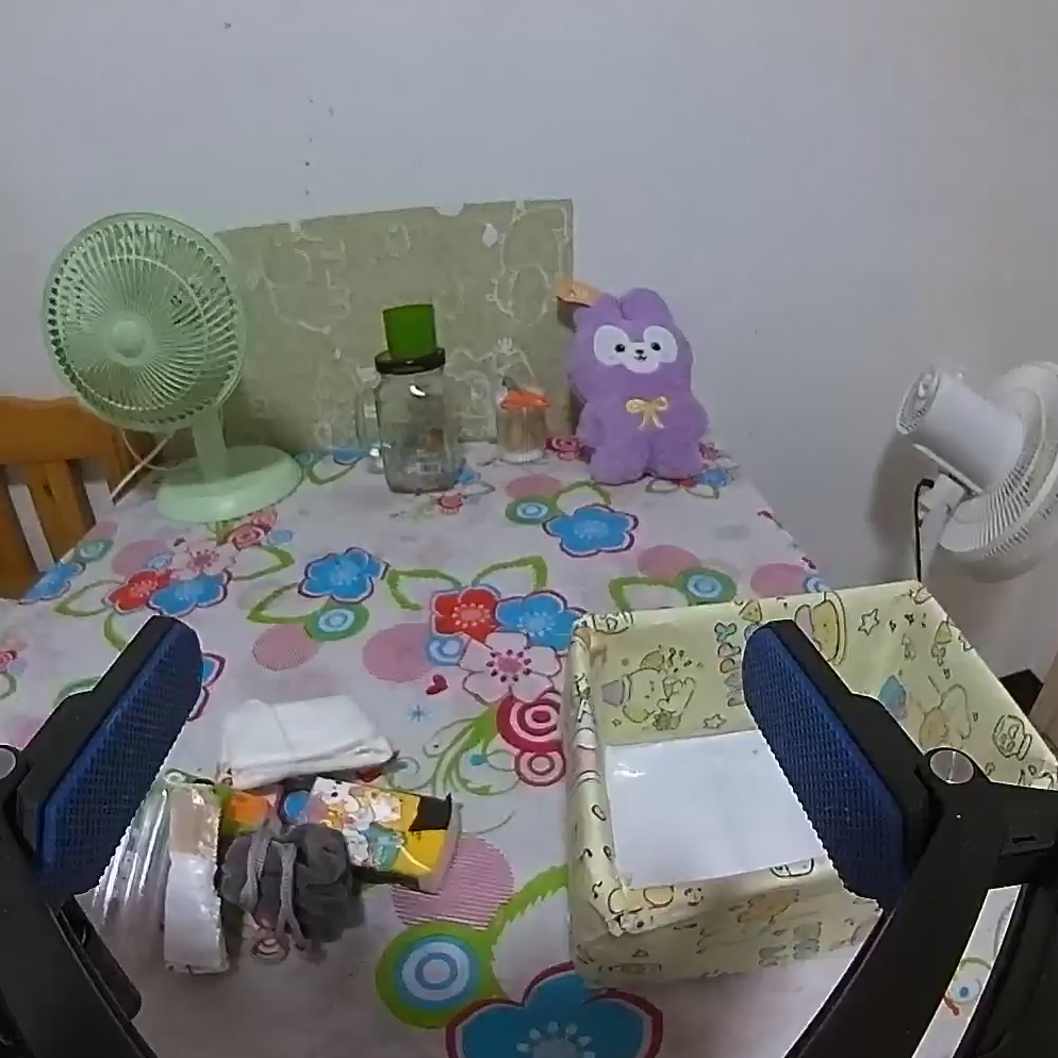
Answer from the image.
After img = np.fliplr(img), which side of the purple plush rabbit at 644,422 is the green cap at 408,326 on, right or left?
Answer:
right
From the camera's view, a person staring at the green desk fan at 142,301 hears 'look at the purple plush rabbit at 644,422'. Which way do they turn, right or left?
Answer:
right
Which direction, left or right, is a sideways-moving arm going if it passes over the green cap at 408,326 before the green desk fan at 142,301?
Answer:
left
